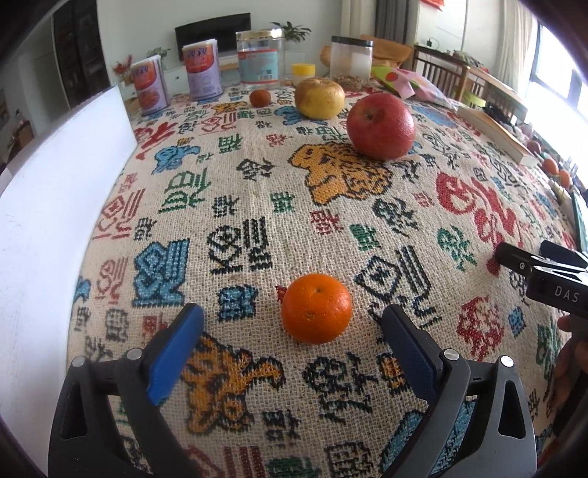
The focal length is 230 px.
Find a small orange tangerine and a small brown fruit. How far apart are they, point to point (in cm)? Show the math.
Small orange tangerine: at (316, 308), depth ~ 9.3 cm
Small brown fruit: at (260, 98), depth ~ 28.1 cm
Difference in the image plane ~ 24.5 cm
Depth difference = 28.1 - 9.3 = 18.8 cm
Total distance = sqrt(difference in the image plane**2 + depth difference**2) = sqrt(24.5**2 + 18.8**2) = 30.9 cm
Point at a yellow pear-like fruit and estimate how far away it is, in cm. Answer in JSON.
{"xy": [319, 98], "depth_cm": 22.8}
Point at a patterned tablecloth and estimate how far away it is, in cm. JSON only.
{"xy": [257, 206], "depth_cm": 16.2}
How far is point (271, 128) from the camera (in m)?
0.245
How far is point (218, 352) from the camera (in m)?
0.103
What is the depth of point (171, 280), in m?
0.127
